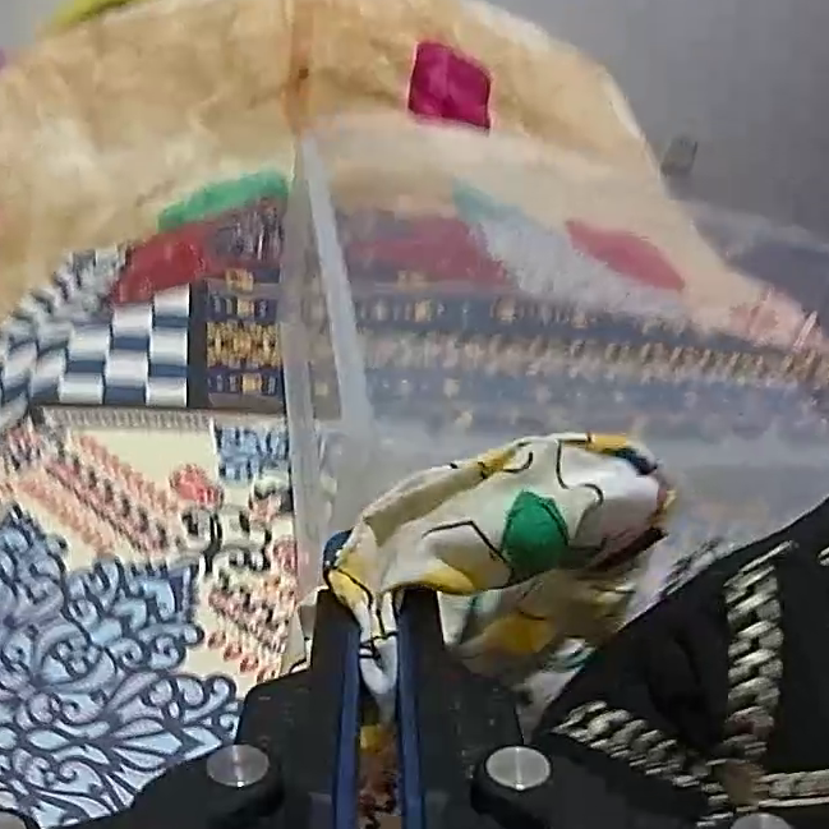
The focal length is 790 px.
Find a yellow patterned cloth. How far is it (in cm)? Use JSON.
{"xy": [533, 533], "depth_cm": 11.5}
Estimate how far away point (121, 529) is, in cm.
20.8
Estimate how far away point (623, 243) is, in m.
0.321
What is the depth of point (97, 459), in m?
0.228
